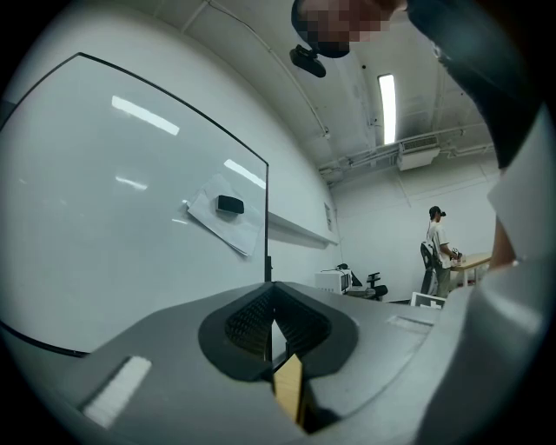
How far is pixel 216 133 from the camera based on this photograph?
513 millimetres

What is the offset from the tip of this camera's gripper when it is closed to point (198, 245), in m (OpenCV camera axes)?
(-0.259, 0.019, 0.263)

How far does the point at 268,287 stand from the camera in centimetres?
10.1

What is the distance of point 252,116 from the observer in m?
1.166

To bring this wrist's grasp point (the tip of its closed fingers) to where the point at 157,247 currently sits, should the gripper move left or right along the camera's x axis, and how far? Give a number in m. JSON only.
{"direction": "left", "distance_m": 0.330}

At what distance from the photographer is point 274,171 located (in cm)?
123.7

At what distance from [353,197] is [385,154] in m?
1.522

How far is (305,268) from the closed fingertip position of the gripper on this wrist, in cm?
161.9

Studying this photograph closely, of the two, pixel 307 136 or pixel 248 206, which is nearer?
pixel 248 206

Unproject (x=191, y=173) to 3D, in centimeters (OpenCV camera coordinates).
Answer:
(-30.2, -17.1, 39.2)

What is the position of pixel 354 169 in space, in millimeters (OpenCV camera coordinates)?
(2165, -1491, 3259)

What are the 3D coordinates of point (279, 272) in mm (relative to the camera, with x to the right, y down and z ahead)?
(9, 463, 1164)

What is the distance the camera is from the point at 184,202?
14.15 inches

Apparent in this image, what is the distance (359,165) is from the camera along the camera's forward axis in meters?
3.051

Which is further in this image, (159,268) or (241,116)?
(241,116)

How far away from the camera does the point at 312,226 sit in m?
1.711

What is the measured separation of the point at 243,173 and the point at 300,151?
200.0 centimetres

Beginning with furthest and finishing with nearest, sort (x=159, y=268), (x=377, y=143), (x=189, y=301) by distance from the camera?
(x=377, y=143) > (x=189, y=301) > (x=159, y=268)

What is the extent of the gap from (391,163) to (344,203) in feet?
6.394

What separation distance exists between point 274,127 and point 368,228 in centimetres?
290.0

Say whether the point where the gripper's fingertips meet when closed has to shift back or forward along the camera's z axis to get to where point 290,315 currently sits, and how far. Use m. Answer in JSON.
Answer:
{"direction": "back", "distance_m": 0.024}

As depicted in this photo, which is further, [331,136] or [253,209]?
[331,136]

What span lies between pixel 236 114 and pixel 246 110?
23.6cm

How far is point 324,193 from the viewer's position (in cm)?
287.0

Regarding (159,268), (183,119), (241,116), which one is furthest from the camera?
(241,116)

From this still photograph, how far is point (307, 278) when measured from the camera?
1604 mm

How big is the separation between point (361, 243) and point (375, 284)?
3.197 ft
